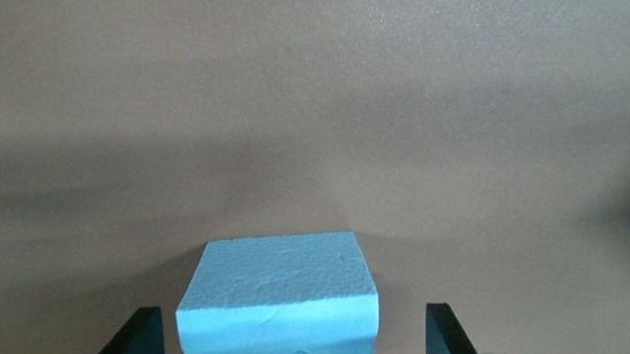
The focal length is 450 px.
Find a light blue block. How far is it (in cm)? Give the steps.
Location: (277, 315)
Edges: (179, 331), (378, 328)
Apparent size = √((378 − 179)² + (331 − 328)²) = 199 px
Real size ≈ 5.8 cm
Distance = focal length × real size / apparent size = 450 × 5.8 / 199 = 13.1 cm
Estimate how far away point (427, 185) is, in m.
0.187
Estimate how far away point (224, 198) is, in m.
0.182
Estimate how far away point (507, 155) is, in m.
0.187
